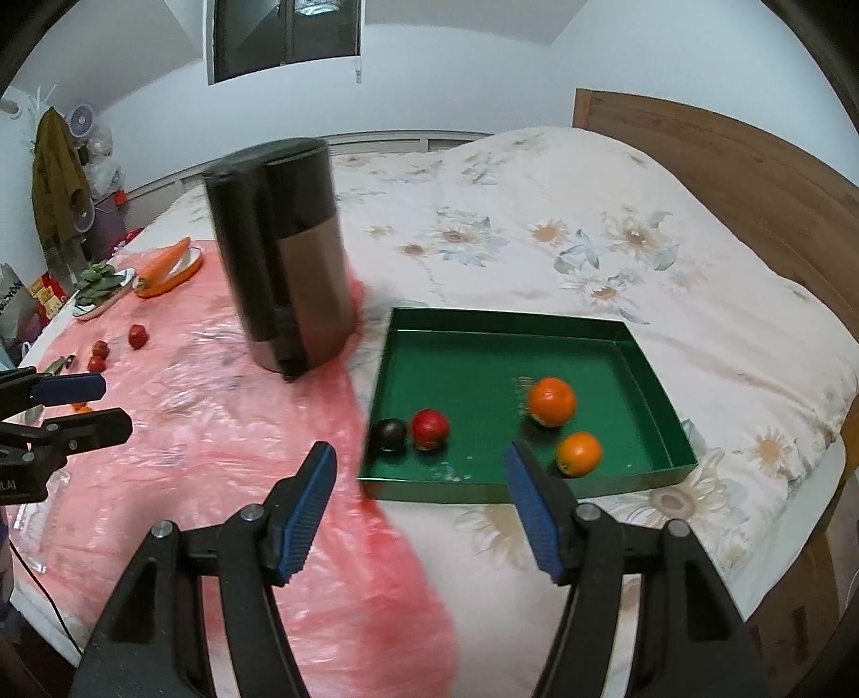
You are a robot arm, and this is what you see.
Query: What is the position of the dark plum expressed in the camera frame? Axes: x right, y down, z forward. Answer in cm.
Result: -2.3, 5.9, 26.0
